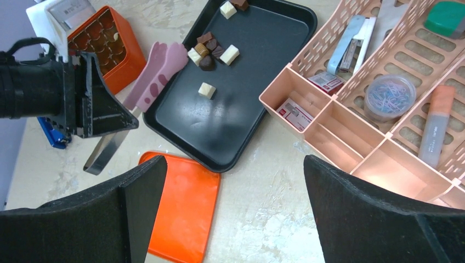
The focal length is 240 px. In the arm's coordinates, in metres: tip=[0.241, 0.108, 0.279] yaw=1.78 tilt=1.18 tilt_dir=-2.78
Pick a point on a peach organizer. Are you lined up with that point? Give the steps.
Peach organizer: at (390, 144)
Where the gripper would land if lowered vertically: (291, 184)
Offset right in the image ≈ 0.133 m
Offset up in the image ≈ 0.041 m
Image right, in the arm's axes = (cos(yaw), sin(yaw)) = (cos(1.78), sin(1.78)) = (-0.208, 0.978)
Image up, in the arm's axes = (-sin(yaw), cos(yaw)) = (-0.978, -0.208)
Move = offset right × image right + offset up × image up = 0.133 × (-0.208, 0.978) + 0.041 × (-0.978, -0.208) = (-0.068, 0.122) m
Target = tip + move = (0.241, 0.108) + (-0.068, 0.122) = (0.173, 0.230) m
Length of the move = √((-0.068)² + 0.122²) = 0.140 m
Lined up (within 0.02 m)? 0.140 ≥ 0.02, so no
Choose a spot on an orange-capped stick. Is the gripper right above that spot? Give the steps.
Orange-capped stick: at (443, 95)
Where the gripper would land if lowered vertically: (291, 184)
Offset right in the image ≈ 0.221 m
Offset up in the image ≈ 0.115 m
Image right, in the arm's axes = (cos(yaw), sin(yaw)) = (cos(1.78), sin(1.78)) = (-0.208, 0.978)
Image up, in the arm's axes = (-sin(yaw), cos(yaw)) = (-0.978, -0.208)
Move = offset right × image right + offset up × image up = 0.221 × (-0.208, 0.978) + 0.115 × (-0.978, -0.208) = (-0.158, 0.192) m
Target = tip + move = (0.241, 0.108) + (-0.158, 0.192) = (0.083, 0.300) m
Length of the move = √((-0.158)² + 0.192²) = 0.249 m
Lined up (within 0.02 m)? 0.249 ≥ 0.02, so no
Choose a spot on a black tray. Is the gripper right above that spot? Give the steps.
Black tray: at (207, 126)
Where the gripper would land if lowered vertically: (291, 184)
Offset right in the image ≈ -0.156 m
Offset up in the image ≈ 0.115 m
Image right, in the arm's axes = (cos(yaw), sin(yaw)) = (cos(1.78), sin(1.78)) = (-0.208, 0.978)
Image up, in the arm's axes = (-sin(yaw), cos(yaw)) = (-0.978, -0.208)
Move = offset right × image right + offset up × image up = -0.156 × (-0.208, 0.978) + 0.115 × (-0.978, -0.208) = (-0.080, -0.176) m
Target = tip + move = (0.241, 0.108) + (-0.080, -0.176) = (0.161, -0.068) m
Length of the move = √((-0.080)² + (-0.176)²) = 0.193 m
Lined up (within 0.02 m)? 0.193 ≥ 0.02, so no
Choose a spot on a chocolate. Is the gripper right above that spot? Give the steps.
Chocolate: at (207, 62)
Where the gripper would land if lowered vertically: (291, 184)
Offset right in the image ≈ -0.149 m
Offset up in the image ≈ 0.242 m
Image right, in the arm's axes = (cos(yaw), sin(yaw)) = (cos(1.78), sin(1.78)) = (-0.208, 0.978)
Image up, in the arm's axes = (-sin(yaw), cos(yaw)) = (-0.978, -0.208)
Move = offset right × image right + offset up × image up = -0.149 × (-0.208, 0.978) + 0.242 × (-0.978, -0.208) = (-0.206, -0.196) m
Target = tip + move = (0.241, 0.108) + (-0.206, -0.196) = (0.035, -0.088) m
Length of the move = √((-0.206)² + (-0.196)²) = 0.284 m
Lined up (within 0.02 m)? 0.284 ≥ 0.02, so no
